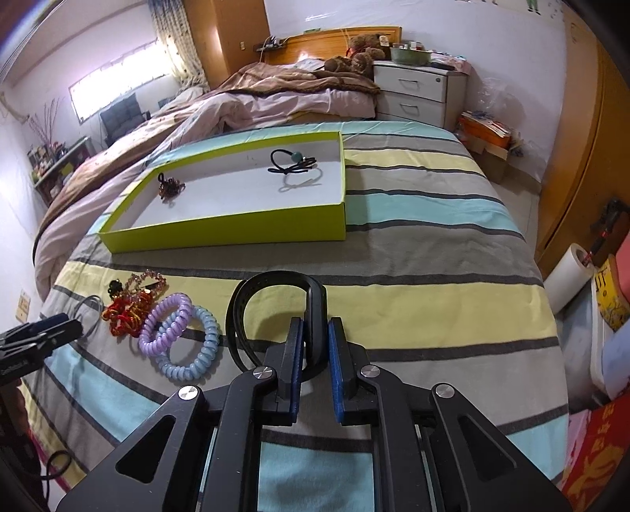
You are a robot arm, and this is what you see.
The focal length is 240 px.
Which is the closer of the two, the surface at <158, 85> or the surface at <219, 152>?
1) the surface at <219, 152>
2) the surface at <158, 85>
1
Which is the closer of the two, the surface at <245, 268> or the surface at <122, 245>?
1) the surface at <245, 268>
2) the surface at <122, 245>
1
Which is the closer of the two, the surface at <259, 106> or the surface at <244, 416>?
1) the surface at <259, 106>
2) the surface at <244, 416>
2
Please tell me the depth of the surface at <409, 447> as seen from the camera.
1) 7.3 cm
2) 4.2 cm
2
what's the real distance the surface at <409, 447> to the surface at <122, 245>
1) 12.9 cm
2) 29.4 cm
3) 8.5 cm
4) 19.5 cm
2
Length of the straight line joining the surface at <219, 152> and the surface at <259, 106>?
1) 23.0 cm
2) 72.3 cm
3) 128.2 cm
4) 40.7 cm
2
